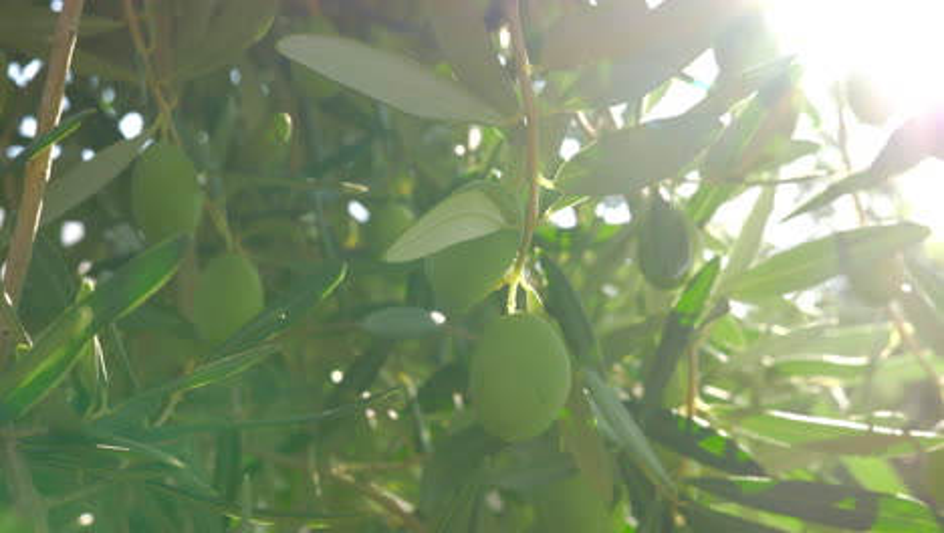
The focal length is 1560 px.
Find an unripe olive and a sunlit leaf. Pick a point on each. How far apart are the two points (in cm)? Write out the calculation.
Unripe olive: pixel (519, 376), depth ≈ 31.7 cm
Sunlit leaf: pixel (388, 79), depth ≈ 31.6 cm
Difference in the image plane ≈ 6.6 cm
Depth difference = 31.7 - 31.6 = 0.1 cm
Total distance = √(difference in the image plane² + depth difference²) = √(6.6² + 0.1²) = 6.6 cm
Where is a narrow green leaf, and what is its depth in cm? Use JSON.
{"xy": [263, 420], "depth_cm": 28.9}
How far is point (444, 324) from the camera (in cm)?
34.5
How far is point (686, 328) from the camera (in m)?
0.386
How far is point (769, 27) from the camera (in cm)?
35.5
